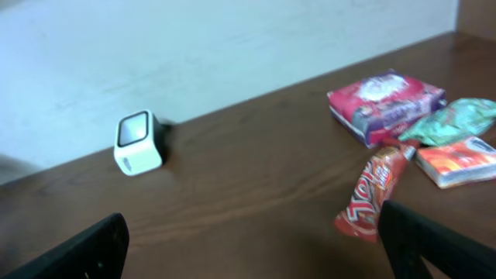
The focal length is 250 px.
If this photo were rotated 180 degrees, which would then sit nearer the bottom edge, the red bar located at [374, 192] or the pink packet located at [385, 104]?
The pink packet
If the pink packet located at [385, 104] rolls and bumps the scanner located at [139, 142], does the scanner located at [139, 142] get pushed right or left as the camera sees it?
Left
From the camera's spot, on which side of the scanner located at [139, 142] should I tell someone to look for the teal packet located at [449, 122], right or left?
Right
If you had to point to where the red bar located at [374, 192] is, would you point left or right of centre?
Right
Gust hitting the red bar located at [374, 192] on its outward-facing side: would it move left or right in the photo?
Left
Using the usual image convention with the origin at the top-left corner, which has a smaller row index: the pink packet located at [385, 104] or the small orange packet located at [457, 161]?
The pink packet
